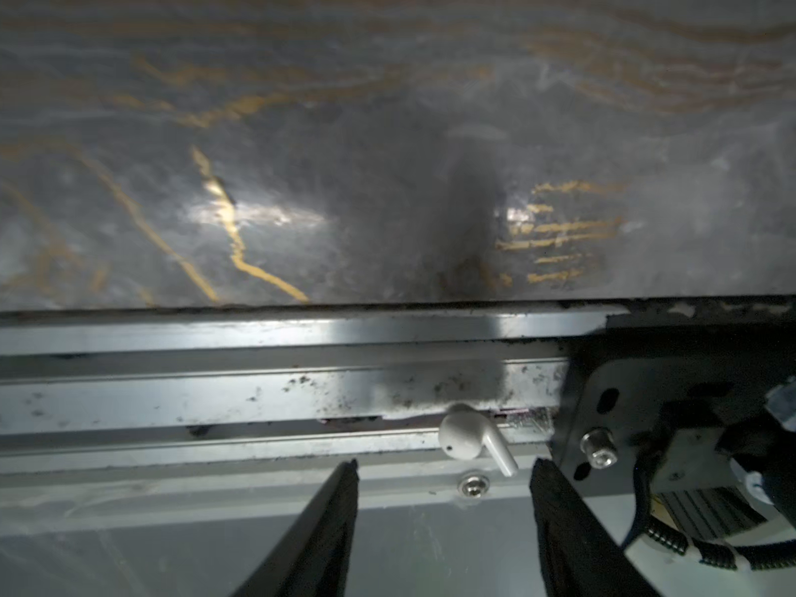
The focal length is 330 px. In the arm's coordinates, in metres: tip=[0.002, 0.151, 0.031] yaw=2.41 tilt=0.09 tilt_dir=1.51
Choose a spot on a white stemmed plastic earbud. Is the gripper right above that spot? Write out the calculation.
White stemmed plastic earbud: at (468, 432)
Going straight down, the gripper lands at: (438, 404)
Gap right in the image ≈ 0.010 m
Gap up in the image ≈ -0.005 m
Image right, in the arm's axes = (cos(yaw), sin(yaw)) = (cos(2.41), sin(2.41)) = (-0.744, 0.668)
Image up, in the arm's axes = (-sin(yaw), cos(yaw)) = (-0.668, -0.744)
Move = gap right × image right + gap up × image up = 0.010 × (-0.744, 0.668) + (-0.005) × (-0.668, -0.744) = (-0.004, 0.010) m
New position = tip + move = (0.002, 0.151) + (-0.004, 0.010) = (-0.002, 0.161) m
Distance to move = √((-0.004)² + 0.010²) = 0.011 m
Lined up (within 0.02 m)? 0.011 < 0.02, so yes
